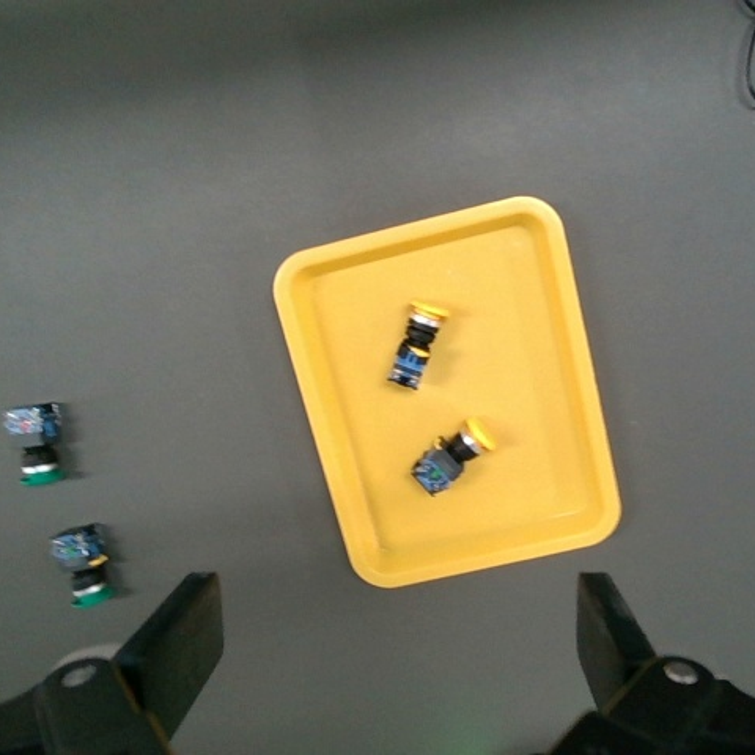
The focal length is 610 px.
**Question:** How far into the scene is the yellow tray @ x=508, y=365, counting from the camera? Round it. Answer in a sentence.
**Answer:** The camera is separated from the yellow tray @ x=508, y=365 by 58 cm.

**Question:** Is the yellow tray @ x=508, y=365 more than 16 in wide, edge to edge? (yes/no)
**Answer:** no

